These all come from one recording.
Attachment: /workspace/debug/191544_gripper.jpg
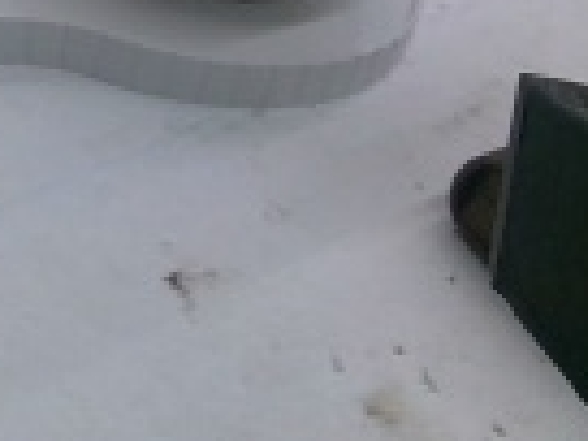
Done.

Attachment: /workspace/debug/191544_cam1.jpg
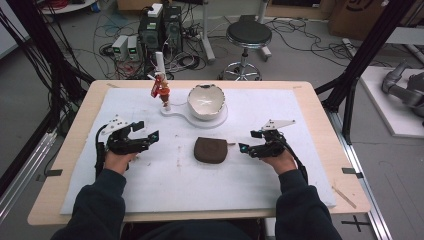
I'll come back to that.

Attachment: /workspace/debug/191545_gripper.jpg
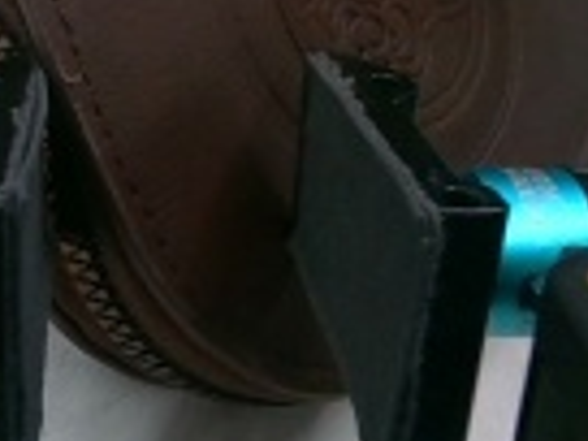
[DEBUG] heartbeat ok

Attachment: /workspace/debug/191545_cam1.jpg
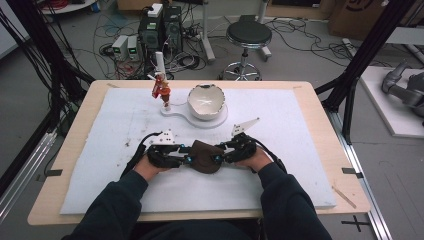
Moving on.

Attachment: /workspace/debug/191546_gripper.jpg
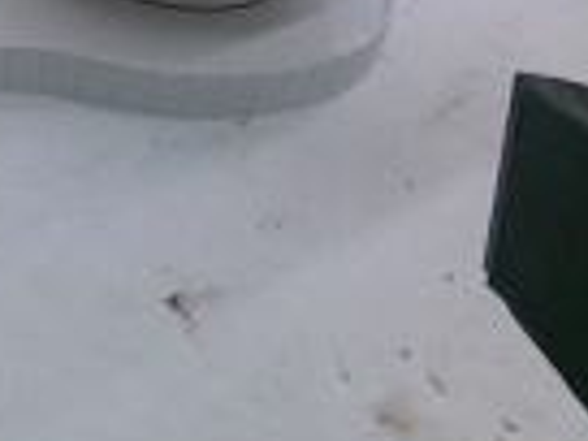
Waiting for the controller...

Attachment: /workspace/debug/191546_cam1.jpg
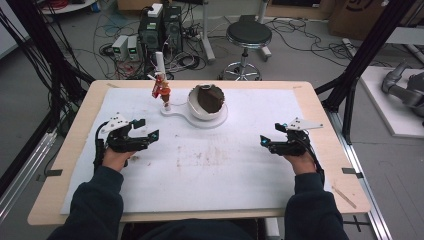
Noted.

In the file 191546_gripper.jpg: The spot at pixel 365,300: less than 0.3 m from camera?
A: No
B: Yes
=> B: Yes
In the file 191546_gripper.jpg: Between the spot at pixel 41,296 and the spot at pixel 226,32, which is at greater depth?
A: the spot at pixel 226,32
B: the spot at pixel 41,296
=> A: the spot at pixel 226,32
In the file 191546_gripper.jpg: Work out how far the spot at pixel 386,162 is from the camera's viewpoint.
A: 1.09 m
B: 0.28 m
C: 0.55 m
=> B: 0.28 m
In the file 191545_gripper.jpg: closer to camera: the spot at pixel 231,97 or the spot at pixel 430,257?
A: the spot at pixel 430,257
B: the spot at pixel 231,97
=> A: the spot at pixel 430,257
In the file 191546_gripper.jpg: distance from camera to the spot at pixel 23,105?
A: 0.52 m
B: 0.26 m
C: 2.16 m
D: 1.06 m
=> B: 0.26 m
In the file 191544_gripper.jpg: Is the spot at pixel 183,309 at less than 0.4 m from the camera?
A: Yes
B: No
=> A: Yes
